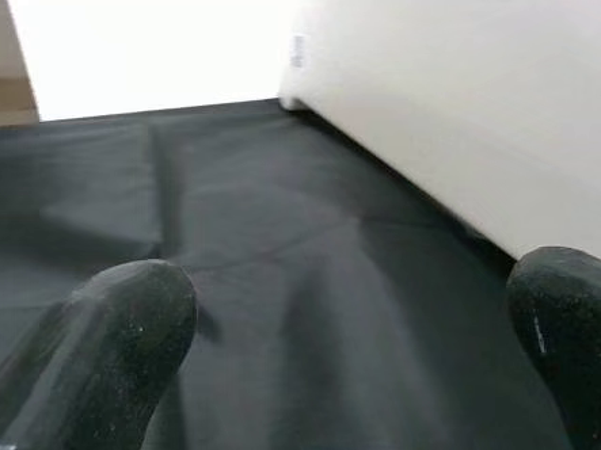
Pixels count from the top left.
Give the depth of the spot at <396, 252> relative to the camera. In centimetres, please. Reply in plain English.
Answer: The spot at <396, 252> lies at roughly 31.4 centimetres from the camera.
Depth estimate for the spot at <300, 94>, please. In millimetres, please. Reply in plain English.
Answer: Measured from the camera, the spot at <300, 94> is 542 millimetres away.
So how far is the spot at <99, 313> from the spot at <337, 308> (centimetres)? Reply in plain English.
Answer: Between the spot at <99, 313> and the spot at <337, 308>, the distance is 20.4 centimetres.
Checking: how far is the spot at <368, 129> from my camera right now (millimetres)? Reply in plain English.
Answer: The camera sees the spot at <368, 129> at a depth of 419 millimetres.
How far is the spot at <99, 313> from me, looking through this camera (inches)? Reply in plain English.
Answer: In camera coordinates, the spot at <99, 313> has a depth of 2.8 inches.
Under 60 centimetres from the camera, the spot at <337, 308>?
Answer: Yep.
